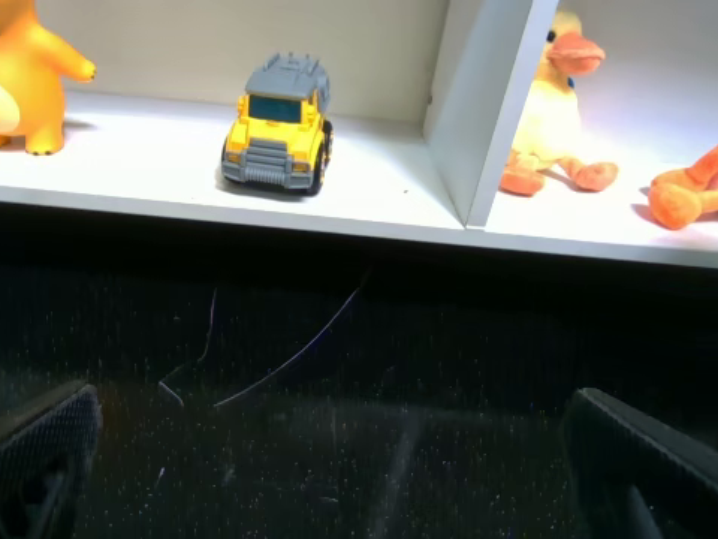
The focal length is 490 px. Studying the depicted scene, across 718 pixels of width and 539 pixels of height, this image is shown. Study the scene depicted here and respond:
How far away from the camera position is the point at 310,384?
0.306m

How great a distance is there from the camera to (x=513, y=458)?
285 millimetres

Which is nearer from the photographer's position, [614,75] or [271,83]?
[271,83]

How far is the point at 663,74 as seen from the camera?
0.408m

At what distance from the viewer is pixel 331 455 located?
0.871 feet

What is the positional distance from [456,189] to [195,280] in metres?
0.209

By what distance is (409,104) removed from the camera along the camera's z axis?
0.458m

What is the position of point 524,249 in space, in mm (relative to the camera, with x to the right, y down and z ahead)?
(101, -12, 313)

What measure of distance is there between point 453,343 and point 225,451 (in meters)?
0.181

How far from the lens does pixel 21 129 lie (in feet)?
0.960

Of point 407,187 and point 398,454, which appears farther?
point 407,187

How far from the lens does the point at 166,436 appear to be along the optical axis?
0.841 ft

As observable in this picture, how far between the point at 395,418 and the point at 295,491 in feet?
0.255

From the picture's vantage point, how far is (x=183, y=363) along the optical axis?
0.991ft

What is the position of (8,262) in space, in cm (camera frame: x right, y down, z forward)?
(-28.0, -0.5, 35.5)

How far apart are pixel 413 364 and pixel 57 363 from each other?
23.2 centimetres

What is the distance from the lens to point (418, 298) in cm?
40.1

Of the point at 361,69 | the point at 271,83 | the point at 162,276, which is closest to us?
the point at 271,83

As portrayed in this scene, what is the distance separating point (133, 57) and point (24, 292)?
0.227 meters

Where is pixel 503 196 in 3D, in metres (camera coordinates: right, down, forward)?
(0.099, -0.050, 0.350)

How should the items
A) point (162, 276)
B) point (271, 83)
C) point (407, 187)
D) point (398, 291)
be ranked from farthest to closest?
point (398, 291)
point (162, 276)
point (407, 187)
point (271, 83)

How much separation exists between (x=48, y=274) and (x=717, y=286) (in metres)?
0.585
